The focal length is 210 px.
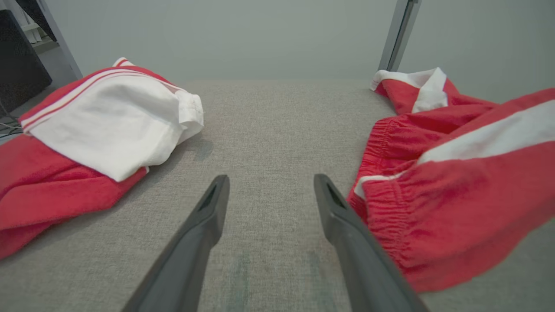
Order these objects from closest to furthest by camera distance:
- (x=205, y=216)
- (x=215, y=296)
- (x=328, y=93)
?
(x=205, y=216)
(x=215, y=296)
(x=328, y=93)

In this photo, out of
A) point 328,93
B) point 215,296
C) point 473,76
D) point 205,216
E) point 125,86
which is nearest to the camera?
point 205,216

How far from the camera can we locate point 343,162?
0.671 ft

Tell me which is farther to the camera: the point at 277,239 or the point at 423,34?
the point at 423,34

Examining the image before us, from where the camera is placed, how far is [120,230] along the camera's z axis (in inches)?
6.28

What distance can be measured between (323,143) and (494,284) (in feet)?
0.54

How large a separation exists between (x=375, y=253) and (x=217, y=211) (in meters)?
0.06

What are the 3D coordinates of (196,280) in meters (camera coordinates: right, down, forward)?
(-0.024, 0.040, 0.065)

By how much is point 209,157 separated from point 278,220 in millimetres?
98

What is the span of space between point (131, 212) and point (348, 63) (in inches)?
25.34

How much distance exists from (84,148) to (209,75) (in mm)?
533

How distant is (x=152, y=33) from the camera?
0.57m

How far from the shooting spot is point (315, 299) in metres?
0.13

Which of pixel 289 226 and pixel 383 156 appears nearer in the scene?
pixel 289 226

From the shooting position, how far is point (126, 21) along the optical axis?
54.7cm

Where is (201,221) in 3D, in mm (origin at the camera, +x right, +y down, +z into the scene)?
(-26, 25, 75)

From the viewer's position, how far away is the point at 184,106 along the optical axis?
7.23 inches

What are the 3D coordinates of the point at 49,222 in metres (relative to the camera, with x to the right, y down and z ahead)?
(-0.166, 0.053, 0.148)

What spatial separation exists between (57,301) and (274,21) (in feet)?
2.06

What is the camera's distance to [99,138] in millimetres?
172

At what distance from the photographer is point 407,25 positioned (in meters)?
0.56

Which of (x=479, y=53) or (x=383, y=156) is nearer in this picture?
(x=383, y=156)

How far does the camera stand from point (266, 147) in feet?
0.74
